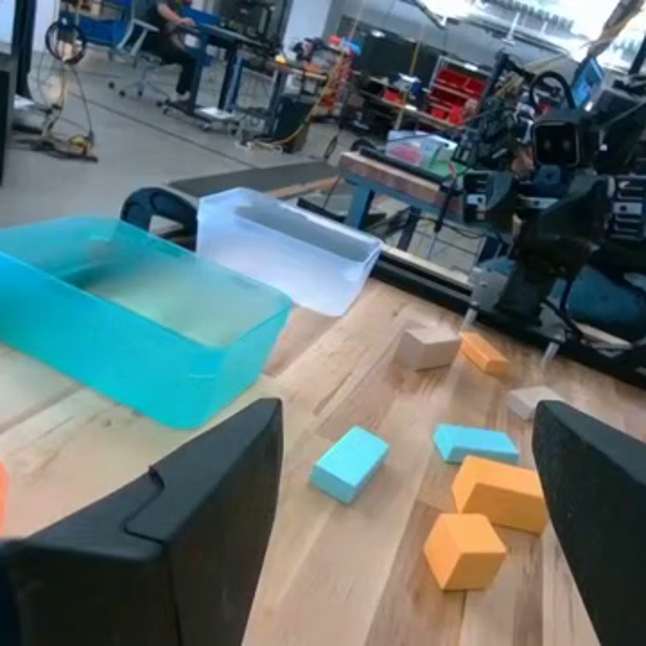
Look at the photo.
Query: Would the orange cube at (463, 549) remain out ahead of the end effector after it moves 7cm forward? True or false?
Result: true
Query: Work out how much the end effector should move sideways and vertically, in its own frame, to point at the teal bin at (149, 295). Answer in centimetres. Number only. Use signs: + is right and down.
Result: -19.1, 8.2
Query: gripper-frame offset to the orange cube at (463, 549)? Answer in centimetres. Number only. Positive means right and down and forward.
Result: 4.1, 15.9, 15.2
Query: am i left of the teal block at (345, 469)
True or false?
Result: false
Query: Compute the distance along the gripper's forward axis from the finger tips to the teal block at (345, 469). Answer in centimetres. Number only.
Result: 21.3
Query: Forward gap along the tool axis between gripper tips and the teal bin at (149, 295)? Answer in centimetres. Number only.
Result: 36.3
